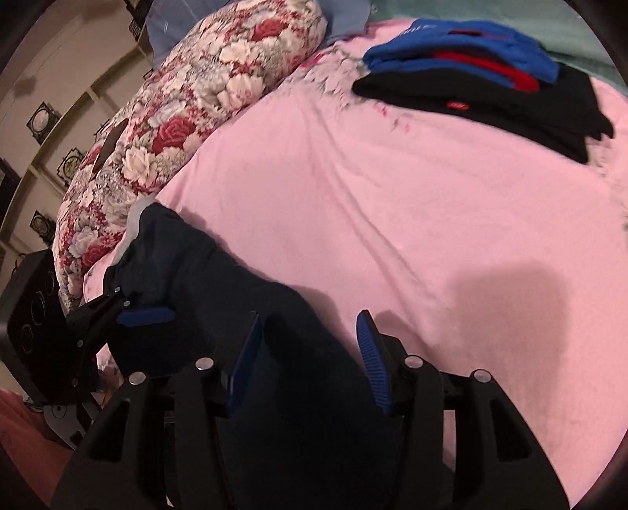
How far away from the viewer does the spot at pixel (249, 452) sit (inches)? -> 4.0 in
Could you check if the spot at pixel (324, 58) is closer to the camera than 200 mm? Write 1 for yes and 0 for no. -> 0
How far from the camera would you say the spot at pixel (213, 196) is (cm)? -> 27.3 cm
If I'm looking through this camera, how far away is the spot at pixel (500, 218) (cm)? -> 12.9 cm
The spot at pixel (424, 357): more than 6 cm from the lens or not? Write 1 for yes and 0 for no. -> 1
